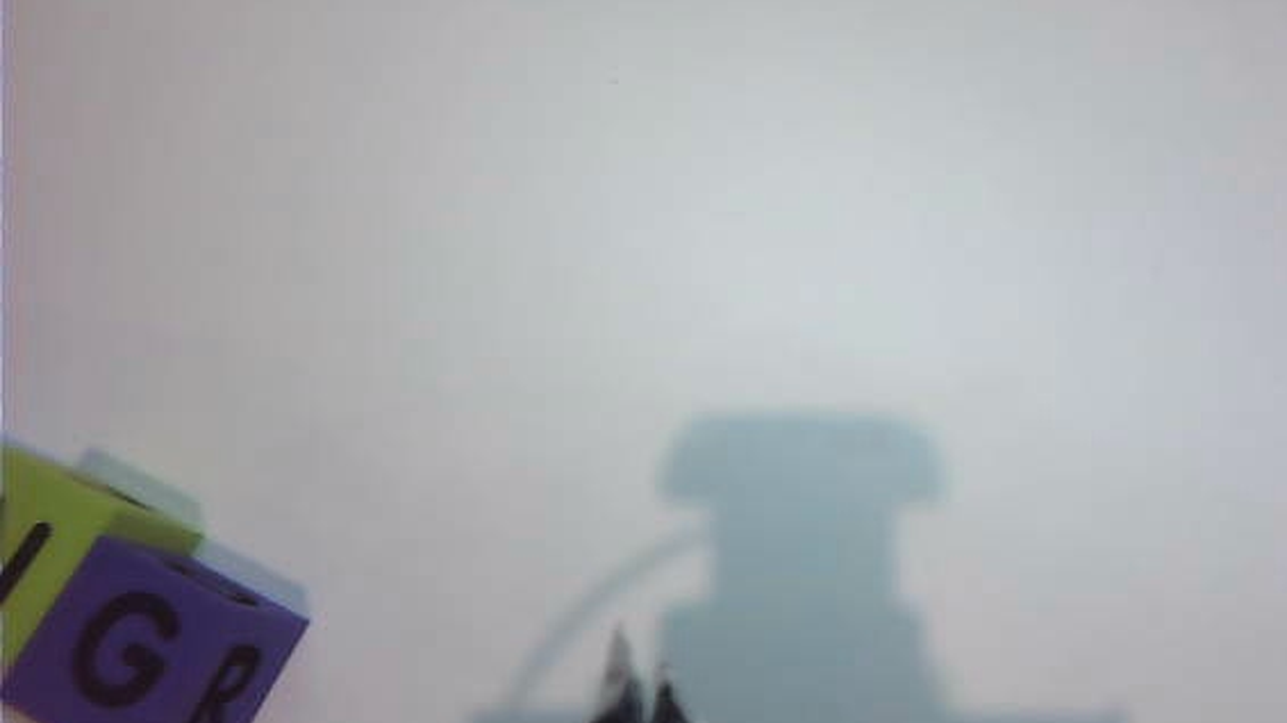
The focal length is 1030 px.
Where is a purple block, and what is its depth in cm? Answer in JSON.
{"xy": [153, 660], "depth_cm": 29.4}
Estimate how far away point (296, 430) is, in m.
0.371
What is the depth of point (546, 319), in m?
0.382
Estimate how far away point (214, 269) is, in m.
0.398
